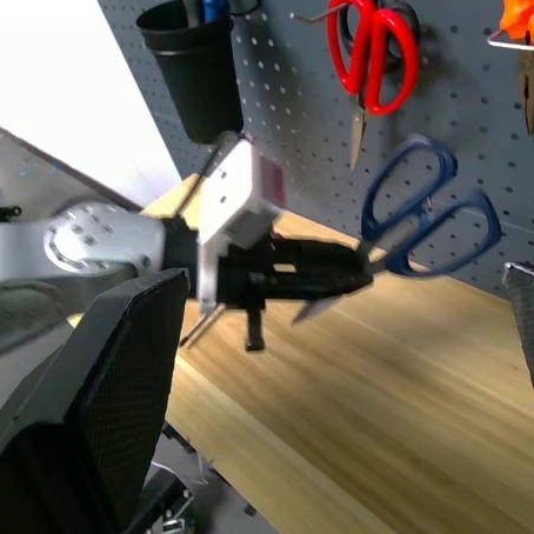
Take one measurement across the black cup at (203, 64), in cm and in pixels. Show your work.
Physical span ≈ 12.9 cm
Edge pixels: (173, 0), (233, 129)
Span in pixels = √((233 - 173)² + (129 - 0)²) = 142 px
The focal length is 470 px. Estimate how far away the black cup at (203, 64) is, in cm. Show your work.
Depth = focal length × physical span / span in pixels = 470 × 12.9 / 142 = 42.7 cm
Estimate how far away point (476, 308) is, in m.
0.462
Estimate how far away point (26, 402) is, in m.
0.060
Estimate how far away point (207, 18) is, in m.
0.397
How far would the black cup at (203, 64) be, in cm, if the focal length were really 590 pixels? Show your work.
Depth = focal length × physical span / span in pixels = 590 × 12.9 / 142 = 53.6 cm
